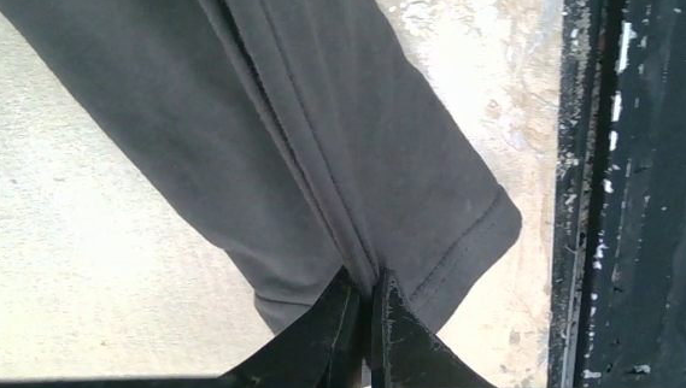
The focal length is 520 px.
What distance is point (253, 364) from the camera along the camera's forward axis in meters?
0.082

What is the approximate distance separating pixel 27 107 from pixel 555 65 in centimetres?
17.3

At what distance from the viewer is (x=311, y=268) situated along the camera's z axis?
193 mm

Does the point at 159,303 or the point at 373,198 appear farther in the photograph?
the point at 159,303

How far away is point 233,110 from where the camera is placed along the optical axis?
0.168 meters

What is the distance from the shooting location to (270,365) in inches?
3.19

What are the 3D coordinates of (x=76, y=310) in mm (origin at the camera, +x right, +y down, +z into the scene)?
(-96, 42, 198)

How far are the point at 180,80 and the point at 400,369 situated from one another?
120mm

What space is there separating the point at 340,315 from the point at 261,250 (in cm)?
9.0

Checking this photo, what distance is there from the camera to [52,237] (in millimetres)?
184

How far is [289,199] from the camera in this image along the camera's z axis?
18.1 centimetres

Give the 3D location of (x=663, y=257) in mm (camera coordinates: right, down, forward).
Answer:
(149, 29, 226)

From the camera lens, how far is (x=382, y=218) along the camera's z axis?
185mm

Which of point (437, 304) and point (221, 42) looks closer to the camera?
point (221, 42)

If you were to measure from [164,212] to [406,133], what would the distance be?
8.8 centimetres

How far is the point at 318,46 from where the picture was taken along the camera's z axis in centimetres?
15.8

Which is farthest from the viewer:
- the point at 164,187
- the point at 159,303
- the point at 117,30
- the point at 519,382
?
the point at 519,382

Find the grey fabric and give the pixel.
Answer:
[279, 105]
